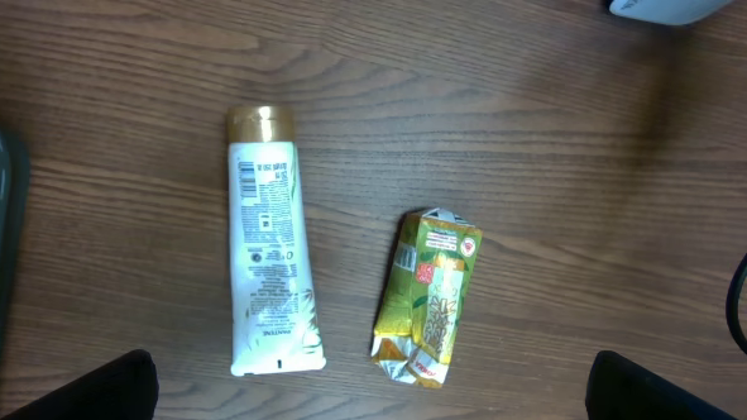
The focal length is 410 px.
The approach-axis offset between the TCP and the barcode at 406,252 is 21.4cm.
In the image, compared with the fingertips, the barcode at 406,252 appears higher.
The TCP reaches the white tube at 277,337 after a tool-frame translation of 6.8cm to the left, 14.7cm down and 18.3cm forward.
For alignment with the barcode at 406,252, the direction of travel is right.
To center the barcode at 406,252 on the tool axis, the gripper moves 3.4cm to the right and 8.8cm down.
